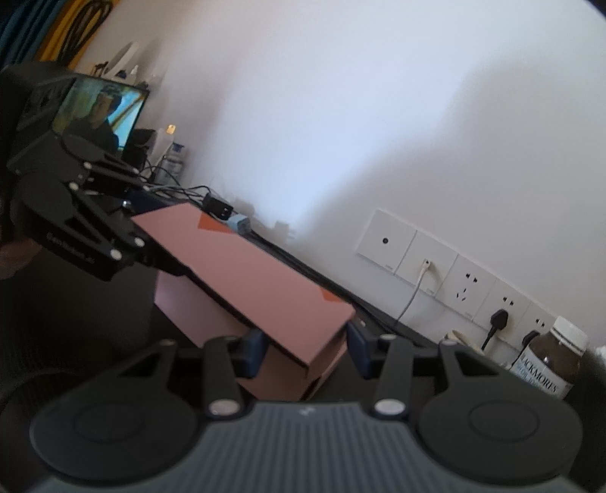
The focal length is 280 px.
Operator: Give me the range from the camera to the spot at <268, 19>. Reply in plain English.
Robot: About 58.0 centimetres.
Operator: Judging by depth only, is the spot at <119, 73> nearer to the viewer than the spot at <499, 191>?
Robot: No.
Operator: Of the two, the spot at <293, 19> and the spot at <509, 333>, which one is farther back? Reply in plain English.
Robot: The spot at <293, 19> is deeper.
